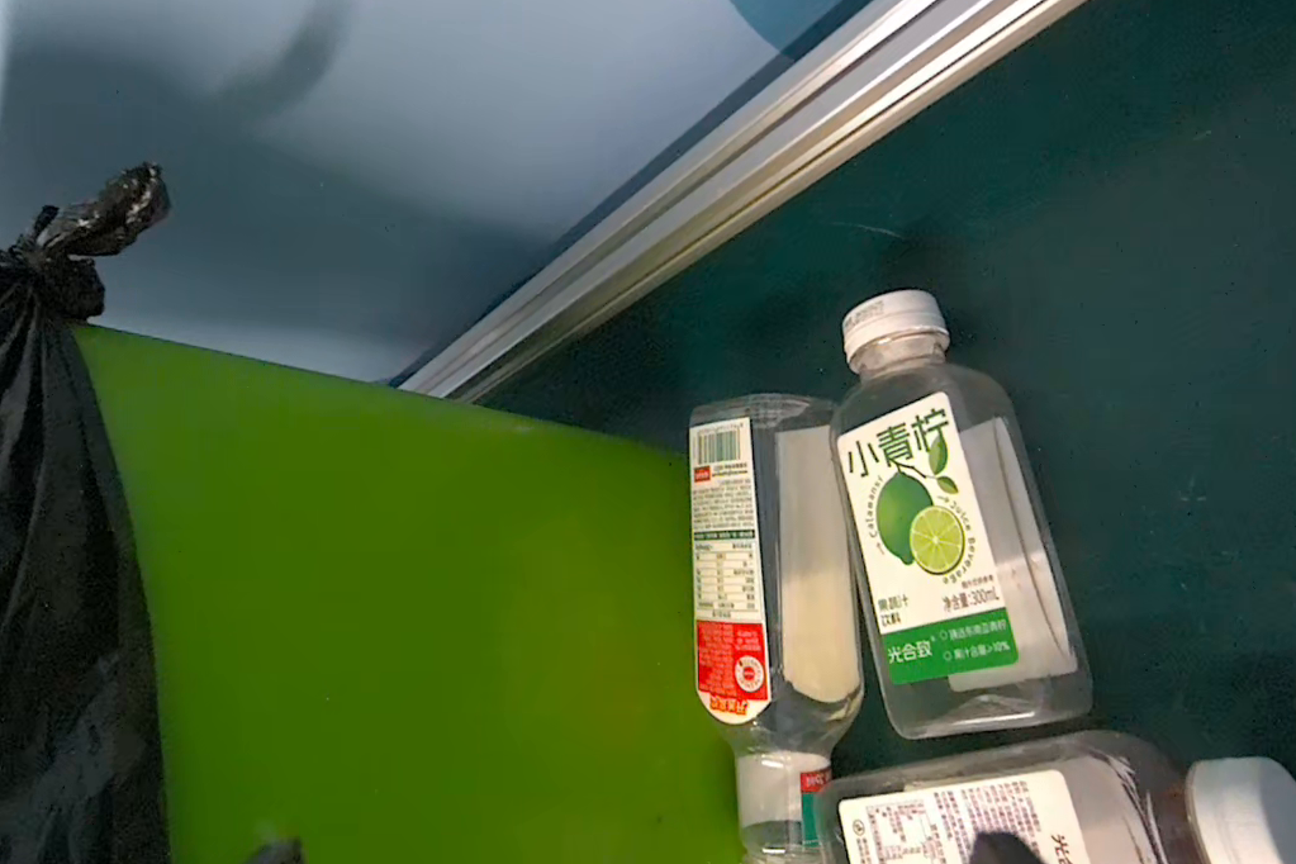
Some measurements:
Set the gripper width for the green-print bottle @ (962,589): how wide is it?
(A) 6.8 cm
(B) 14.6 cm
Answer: (A) 6.8 cm
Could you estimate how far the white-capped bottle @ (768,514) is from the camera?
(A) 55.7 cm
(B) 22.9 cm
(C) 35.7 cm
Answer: (C) 35.7 cm
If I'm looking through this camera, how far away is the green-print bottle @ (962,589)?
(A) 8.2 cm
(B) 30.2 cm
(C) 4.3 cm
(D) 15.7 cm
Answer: (B) 30.2 cm
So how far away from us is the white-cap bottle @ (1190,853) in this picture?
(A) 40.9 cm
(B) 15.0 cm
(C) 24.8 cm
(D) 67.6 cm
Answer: (C) 24.8 cm
